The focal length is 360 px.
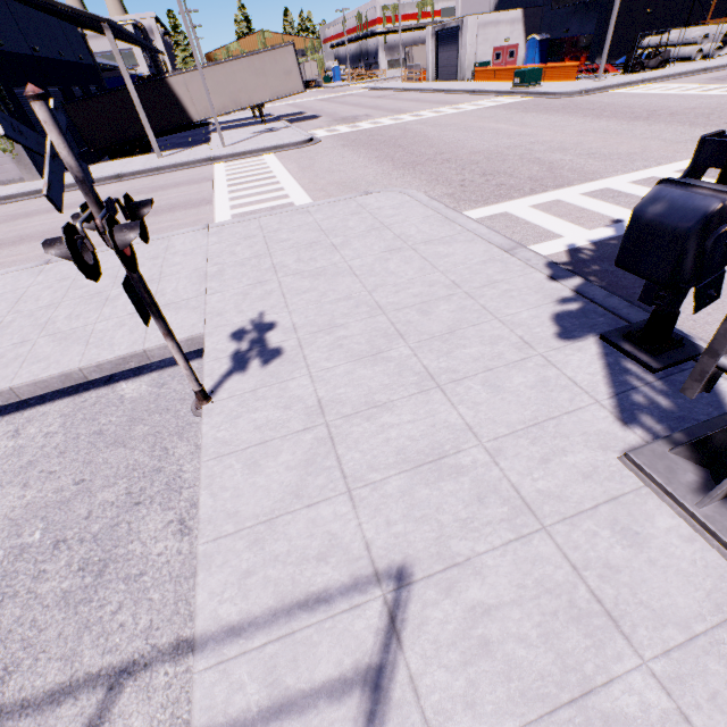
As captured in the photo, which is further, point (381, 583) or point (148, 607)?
point (148, 607)

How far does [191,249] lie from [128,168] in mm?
14356

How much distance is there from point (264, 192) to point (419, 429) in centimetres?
1157

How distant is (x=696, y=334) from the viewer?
175 inches

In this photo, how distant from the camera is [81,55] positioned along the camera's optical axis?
3006 cm

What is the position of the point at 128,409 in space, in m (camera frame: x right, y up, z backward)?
(-3.14, -0.62, -4.86)

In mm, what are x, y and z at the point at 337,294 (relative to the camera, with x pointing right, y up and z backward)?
(-399, 1074, -5680)

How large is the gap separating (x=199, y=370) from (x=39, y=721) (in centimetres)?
376

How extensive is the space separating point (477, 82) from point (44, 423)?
142 ft

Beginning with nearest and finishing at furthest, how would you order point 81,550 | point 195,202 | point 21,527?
point 81,550
point 21,527
point 195,202

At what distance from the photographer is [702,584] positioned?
2.28 meters

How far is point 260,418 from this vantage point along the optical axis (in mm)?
3812

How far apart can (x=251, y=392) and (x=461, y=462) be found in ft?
7.90

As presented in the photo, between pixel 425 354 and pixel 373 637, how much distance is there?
2814 mm

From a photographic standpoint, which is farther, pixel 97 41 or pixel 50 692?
pixel 97 41

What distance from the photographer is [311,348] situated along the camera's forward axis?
4672 millimetres

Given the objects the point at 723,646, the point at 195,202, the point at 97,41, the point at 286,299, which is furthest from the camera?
the point at 97,41

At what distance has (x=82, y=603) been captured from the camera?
2.80m

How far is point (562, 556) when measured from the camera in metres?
2.49

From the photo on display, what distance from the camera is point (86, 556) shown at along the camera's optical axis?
10.2 feet

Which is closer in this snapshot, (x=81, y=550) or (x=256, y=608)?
(x=256, y=608)

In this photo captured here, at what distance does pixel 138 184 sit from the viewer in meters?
15.8

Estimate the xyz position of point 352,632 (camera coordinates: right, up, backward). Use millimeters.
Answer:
(-68, -1693, -2291)
